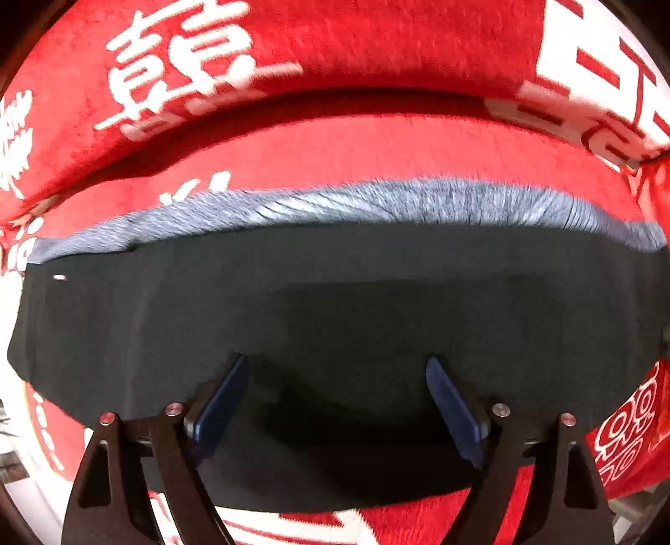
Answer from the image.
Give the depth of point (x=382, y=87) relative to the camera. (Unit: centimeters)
The depth is 16.6 cm.
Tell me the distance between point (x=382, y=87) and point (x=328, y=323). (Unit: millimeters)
Approximately 191 mm.
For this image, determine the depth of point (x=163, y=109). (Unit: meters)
Its depth is about 0.139 m.
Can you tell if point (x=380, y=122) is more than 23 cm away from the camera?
No
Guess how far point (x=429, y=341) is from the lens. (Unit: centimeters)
Somewhere near 11.9 cm.
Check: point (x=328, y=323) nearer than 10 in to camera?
Yes
